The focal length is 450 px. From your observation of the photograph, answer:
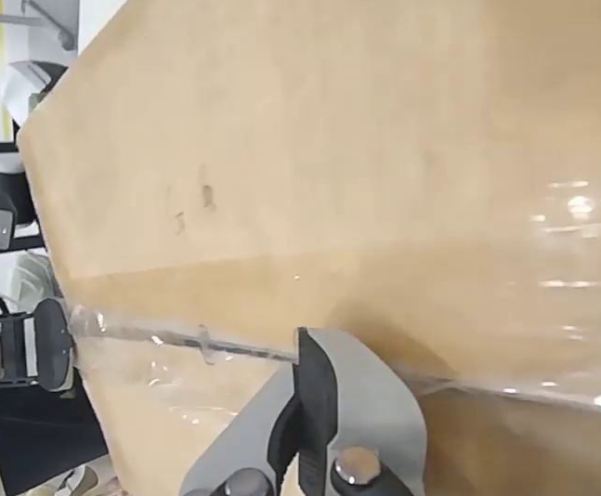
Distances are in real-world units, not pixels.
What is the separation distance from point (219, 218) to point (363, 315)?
67 millimetres

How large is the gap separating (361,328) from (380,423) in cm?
4.7

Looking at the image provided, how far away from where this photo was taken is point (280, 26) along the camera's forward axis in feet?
0.438

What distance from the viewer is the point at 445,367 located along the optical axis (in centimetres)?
11.3

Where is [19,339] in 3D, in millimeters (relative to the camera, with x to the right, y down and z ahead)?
(-186, 61, 295)

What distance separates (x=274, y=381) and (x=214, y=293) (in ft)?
0.251

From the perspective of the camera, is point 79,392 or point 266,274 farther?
point 79,392

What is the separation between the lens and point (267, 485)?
0.249 ft

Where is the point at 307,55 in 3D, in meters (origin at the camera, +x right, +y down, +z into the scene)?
(0.002, -0.050, 0.128)

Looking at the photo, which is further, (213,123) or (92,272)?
(92,272)

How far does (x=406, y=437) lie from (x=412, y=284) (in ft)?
0.144

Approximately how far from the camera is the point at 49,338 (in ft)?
0.943

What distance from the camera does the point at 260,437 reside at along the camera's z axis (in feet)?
0.299

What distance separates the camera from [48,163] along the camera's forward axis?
26.2cm

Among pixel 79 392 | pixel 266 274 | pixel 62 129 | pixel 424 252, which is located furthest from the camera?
pixel 79 392

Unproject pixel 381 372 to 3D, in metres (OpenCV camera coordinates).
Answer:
(0.017, 0.027, 0.094)

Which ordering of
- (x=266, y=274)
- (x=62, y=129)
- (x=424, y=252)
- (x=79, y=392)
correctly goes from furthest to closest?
(x=79, y=392) > (x=62, y=129) > (x=266, y=274) > (x=424, y=252)

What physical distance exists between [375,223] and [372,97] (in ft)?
0.102

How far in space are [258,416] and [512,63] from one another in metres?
0.092

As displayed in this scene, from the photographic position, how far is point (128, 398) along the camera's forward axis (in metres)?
0.252

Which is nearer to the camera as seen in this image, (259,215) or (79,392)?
(259,215)

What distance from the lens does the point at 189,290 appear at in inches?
7.47

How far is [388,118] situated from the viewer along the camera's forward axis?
115mm
